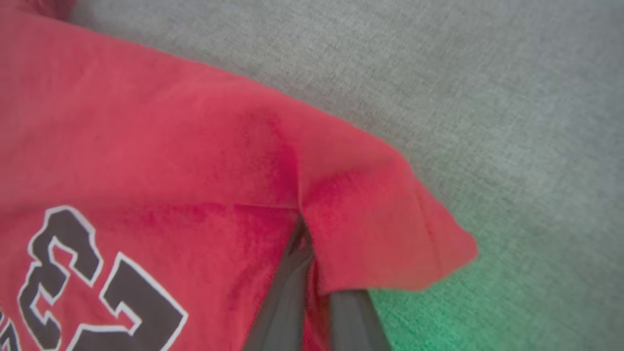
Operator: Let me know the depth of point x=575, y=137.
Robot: roughly 8.9cm
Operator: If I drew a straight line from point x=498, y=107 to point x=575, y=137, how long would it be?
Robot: roughly 3.1cm
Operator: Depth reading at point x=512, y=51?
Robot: roughly 9.7cm
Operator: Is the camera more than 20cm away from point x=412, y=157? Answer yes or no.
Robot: no
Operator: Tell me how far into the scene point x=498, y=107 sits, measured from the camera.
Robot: roughly 9.5cm
